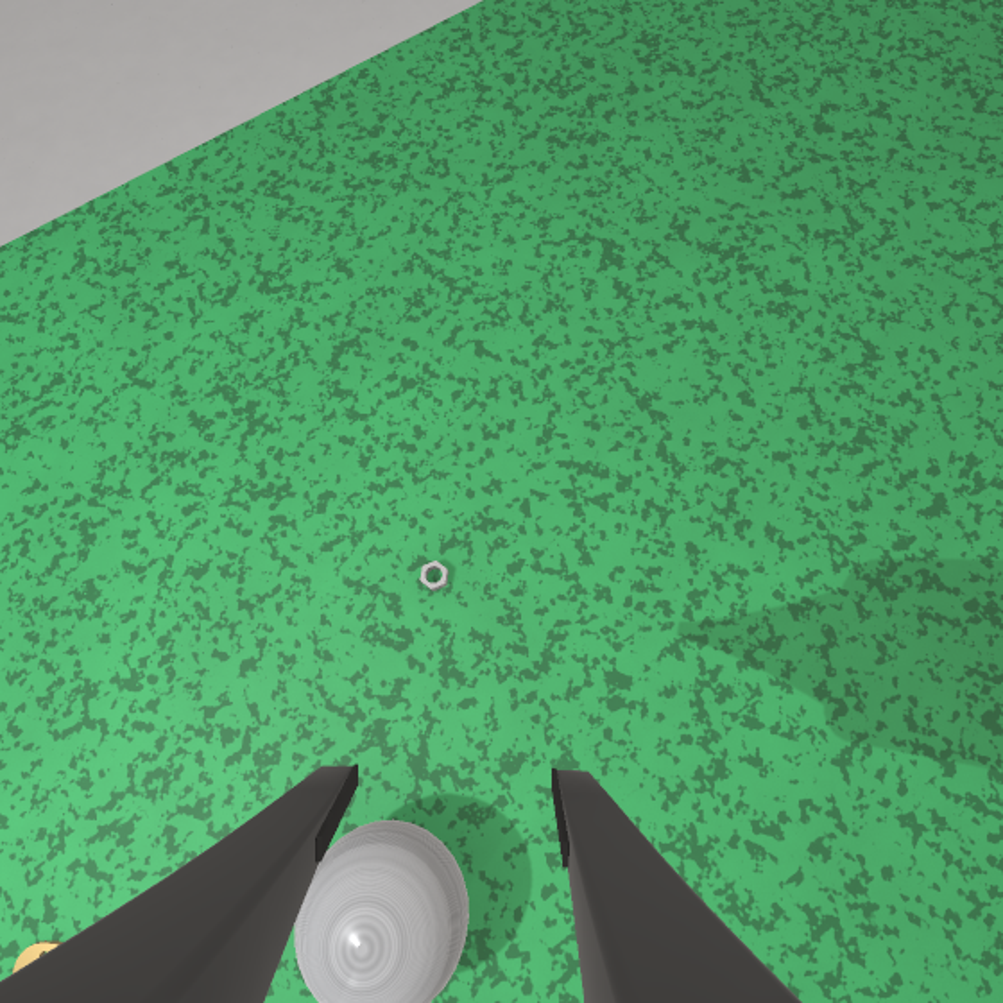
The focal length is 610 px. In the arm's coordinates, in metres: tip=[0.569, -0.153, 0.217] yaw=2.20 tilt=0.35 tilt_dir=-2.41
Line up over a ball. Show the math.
Ball: at (382, 917)
Where the gripper would land: (493, 732)
Offset right in the picture ≈ -0.034 m
Offset up in the picture ≈ -0.057 m
Picture right, in the arm's axes = (cos(yaw), sin(yaw)) = (cos(2.20), sin(2.20)) = (-0.589, 0.808)
Picture up, in the arm's axes = (-sin(yaw), cos(yaw)) = (-0.808, -0.589)
Move = offset right · picture right + offset up · picture up = -0.034 · (-0.589, 0.808) + (-0.057) · (-0.808, -0.589) = (0.066, 0.006) m
Goal = tip + move = (0.569, -0.153) + (0.066, 0.006) = (0.635, -0.147) m
Distance to move = √(0.066² + 0.006²) = 0.066 m
Lined up before the move (within 0.02 m)? 0.066 ≥ 0.02, so no
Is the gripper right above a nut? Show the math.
Nut: at (434, 566)
Where the gripper would land: (493, 732)
Offset right in the picture ≈ -0.032 m
Offset up in the picture ≈ 0.079 m
Picture right, in the arm's axes = (cos(yaw), sin(yaw)) = (cos(2.20), sin(2.20)) = (-0.589, 0.808)
Picture up, in the arm's axes = (-sin(yaw), cos(yaw)) = (-0.808, -0.589)
Move = offset right · picture right + offset up · picture up = -0.032 · (-0.589, 0.808) + 0.079 · (-0.808, -0.589) = (-0.045, -0.072) m
Goal = tip + move = (0.569, -0.153) + (-0.045, -0.072) = (0.524, -0.225) m
Distance to move = √((-0.045)² + (-0.072)²) = 0.085 m
Lined up (within 0.02 m)? 0.085 ≥ 0.02, so no
